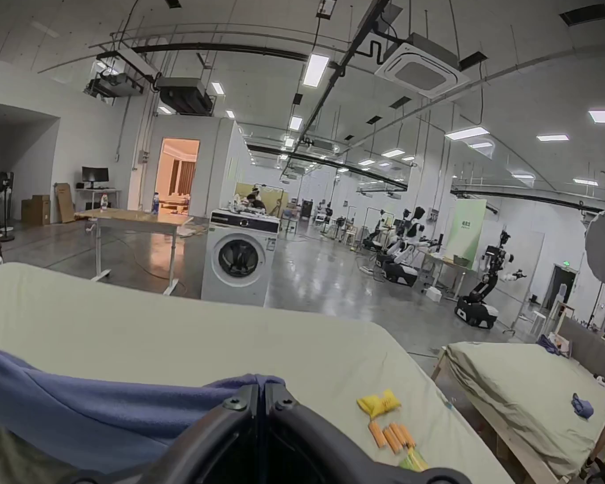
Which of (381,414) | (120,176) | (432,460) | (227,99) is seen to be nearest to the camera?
(432,460)

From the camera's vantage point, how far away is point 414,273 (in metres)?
4.702

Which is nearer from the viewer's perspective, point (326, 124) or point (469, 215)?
point (469, 215)

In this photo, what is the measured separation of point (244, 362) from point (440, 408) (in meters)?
0.630

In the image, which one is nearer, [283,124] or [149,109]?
[149,109]

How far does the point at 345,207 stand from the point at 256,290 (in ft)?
21.246

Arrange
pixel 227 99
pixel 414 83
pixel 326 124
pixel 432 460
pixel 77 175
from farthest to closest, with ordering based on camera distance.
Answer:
pixel 326 124 > pixel 227 99 > pixel 77 175 > pixel 414 83 > pixel 432 460

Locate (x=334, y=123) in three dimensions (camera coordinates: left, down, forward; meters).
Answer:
(-1.224, -4.251, 8.457)

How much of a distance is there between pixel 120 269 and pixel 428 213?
7.175 metres

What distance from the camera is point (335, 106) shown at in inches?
325.66

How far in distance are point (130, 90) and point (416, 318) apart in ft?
25.162

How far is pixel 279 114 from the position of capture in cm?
798.5

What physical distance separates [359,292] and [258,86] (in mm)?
7647

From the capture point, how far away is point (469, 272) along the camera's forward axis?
4323 mm

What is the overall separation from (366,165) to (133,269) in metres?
7.756

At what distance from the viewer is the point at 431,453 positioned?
0.411 m

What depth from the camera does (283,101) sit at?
7.905 m

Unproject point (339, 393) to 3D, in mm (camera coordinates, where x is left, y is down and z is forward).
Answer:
(-114, 406, 602)

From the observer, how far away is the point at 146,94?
5175 millimetres

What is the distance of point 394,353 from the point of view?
35.06 inches

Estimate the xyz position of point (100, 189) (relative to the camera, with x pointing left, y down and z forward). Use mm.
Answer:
(4694, -1442, 4617)

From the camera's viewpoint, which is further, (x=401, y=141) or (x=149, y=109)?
(x=401, y=141)

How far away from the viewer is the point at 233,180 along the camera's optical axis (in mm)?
7430
